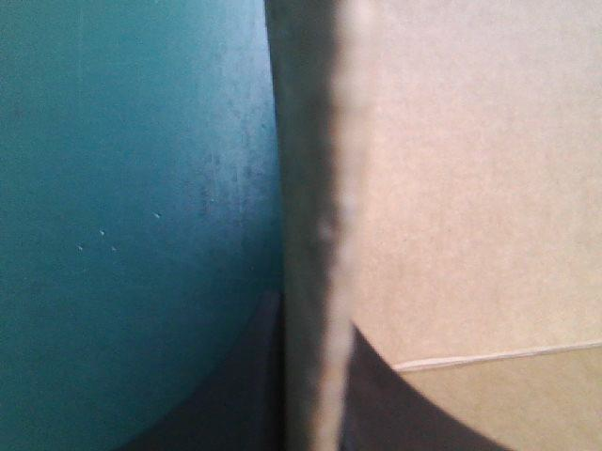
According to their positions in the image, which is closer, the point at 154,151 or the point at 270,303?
the point at 270,303

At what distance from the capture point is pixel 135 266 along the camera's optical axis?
0.822 ft

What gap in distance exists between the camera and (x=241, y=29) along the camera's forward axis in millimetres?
264

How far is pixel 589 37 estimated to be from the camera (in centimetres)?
26.7

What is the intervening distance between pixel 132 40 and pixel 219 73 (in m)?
0.051

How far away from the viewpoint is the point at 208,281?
25.2cm

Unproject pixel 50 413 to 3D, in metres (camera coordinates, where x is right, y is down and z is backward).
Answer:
(-0.128, 0.110, -0.244)

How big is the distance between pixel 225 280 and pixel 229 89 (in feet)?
0.348

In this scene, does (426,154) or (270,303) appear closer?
(270,303)

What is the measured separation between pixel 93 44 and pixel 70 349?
0.542 ft

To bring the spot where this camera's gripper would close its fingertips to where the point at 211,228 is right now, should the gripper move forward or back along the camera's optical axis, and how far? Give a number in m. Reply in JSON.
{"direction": "forward", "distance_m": 0.134}

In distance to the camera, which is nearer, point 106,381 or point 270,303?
point 270,303

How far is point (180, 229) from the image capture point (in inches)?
9.96

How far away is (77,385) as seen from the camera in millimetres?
245

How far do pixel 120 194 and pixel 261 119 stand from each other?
0.283ft

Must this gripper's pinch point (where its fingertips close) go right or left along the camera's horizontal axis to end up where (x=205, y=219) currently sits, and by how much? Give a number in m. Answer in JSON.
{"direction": "left", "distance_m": 0.052}

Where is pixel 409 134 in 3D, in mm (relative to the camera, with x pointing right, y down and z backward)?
(62, -37, -257)

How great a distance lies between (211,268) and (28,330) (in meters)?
0.099

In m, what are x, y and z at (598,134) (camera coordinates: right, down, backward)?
(0.170, -0.038, -0.266)

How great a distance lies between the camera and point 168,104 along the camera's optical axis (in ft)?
0.847

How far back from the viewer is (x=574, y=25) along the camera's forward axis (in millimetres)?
267

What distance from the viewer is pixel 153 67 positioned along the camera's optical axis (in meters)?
0.259

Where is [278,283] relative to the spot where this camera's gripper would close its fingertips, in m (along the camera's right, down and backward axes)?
(-0.012, 0.013, -0.134)

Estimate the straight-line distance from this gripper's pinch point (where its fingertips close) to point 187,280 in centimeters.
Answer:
14.5

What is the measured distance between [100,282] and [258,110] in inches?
4.96
